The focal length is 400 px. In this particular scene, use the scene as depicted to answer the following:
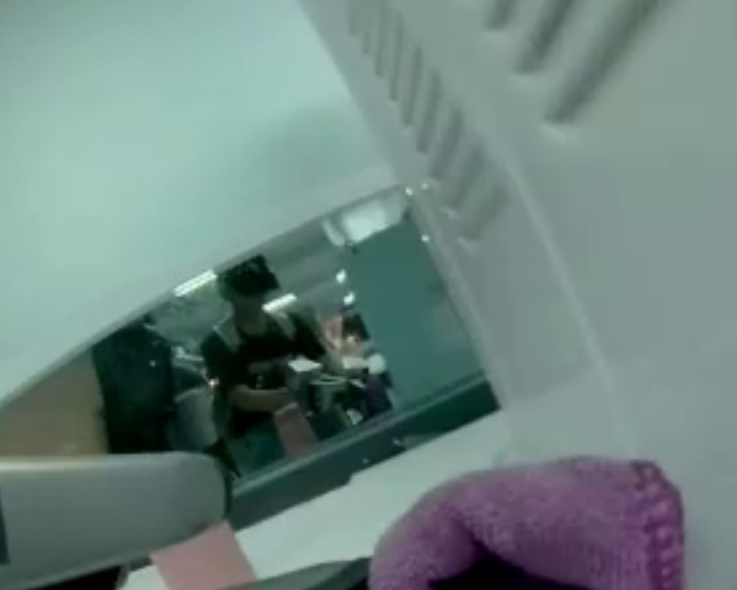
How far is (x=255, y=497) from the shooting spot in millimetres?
510

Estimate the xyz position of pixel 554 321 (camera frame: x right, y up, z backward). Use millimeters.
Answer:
(53, -7, -108)

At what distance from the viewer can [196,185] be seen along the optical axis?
660mm

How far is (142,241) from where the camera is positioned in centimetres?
64.5

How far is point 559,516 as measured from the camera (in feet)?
0.221

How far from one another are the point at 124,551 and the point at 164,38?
919mm

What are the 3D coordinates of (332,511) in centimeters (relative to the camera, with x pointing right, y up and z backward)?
(-4.5, -24.7, -42.1)

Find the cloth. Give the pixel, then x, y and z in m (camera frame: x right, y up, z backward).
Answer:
(527, 527), at (0.032, -0.047, -0.070)

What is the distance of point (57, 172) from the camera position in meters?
0.666

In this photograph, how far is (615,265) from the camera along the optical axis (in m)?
0.076

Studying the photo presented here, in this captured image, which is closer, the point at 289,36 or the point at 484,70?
the point at 484,70

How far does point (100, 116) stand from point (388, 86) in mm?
781

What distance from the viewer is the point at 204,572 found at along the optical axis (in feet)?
0.918

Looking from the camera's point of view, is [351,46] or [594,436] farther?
[351,46]

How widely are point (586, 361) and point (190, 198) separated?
68.7cm

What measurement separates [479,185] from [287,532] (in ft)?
1.477

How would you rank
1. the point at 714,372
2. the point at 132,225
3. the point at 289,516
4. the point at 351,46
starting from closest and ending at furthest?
the point at 714,372 < the point at 351,46 < the point at 289,516 < the point at 132,225

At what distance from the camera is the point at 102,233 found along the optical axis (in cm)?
64.7
